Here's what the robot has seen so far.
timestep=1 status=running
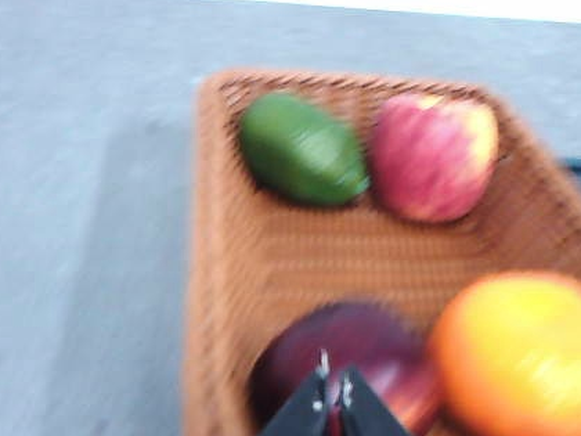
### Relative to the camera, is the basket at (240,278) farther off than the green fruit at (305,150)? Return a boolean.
false

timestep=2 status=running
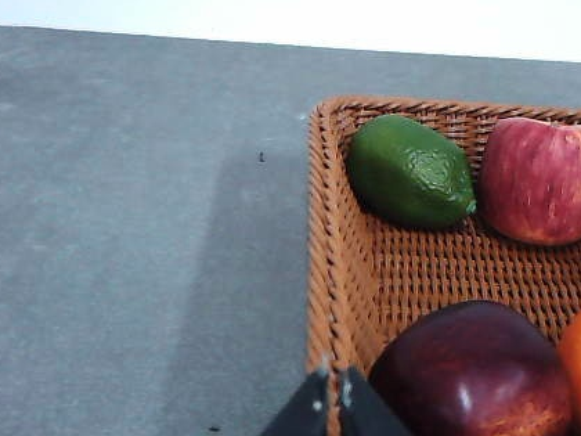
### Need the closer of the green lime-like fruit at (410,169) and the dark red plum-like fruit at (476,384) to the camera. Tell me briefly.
Should be the dark red plum-like fruit.

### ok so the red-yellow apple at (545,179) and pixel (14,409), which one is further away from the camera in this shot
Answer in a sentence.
I think the red-yellow apple at (545,179).

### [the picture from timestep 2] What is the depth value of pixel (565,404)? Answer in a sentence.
It's 19.9 centimetres away.

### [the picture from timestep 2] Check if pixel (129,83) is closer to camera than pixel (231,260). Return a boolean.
false

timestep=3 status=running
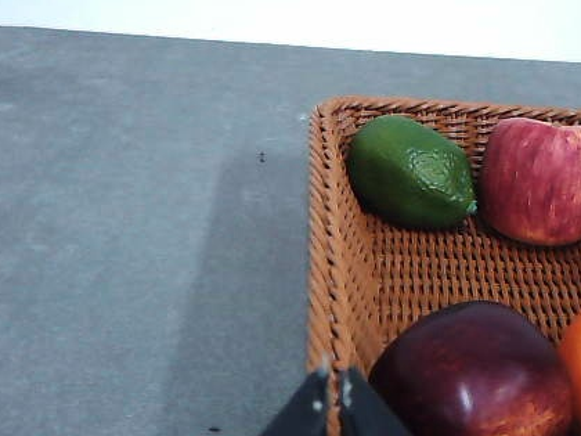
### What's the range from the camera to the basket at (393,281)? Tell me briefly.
Maybe 32.6 centimetres.

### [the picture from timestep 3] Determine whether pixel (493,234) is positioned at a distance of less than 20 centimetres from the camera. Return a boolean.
false

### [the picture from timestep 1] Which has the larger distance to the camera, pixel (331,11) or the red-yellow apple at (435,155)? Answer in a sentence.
Pixel (331,11) is further.

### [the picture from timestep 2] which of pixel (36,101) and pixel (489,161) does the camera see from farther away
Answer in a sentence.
Pixel (36,101) is the farther one.

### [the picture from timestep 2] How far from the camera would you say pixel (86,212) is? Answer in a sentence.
I'd say 39.5 centimetres.

